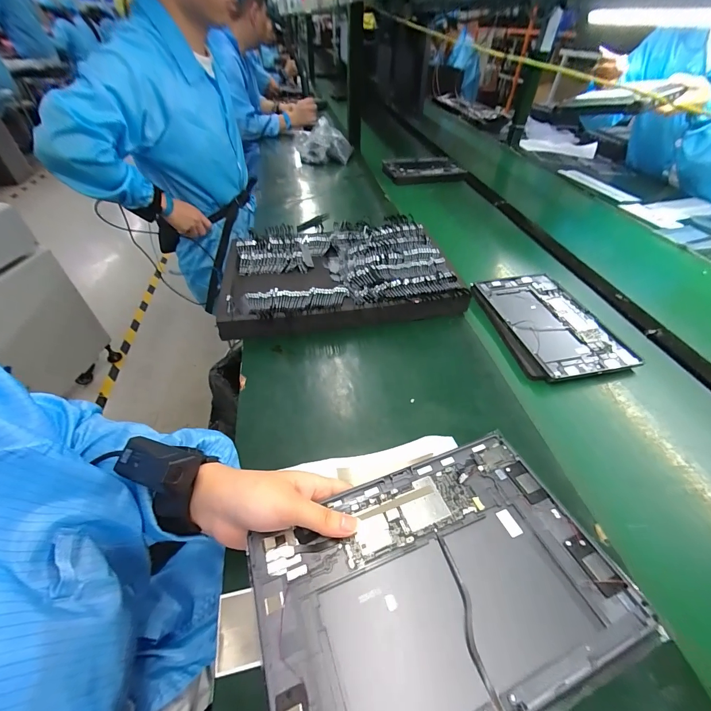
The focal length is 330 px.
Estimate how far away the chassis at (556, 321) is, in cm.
58.4
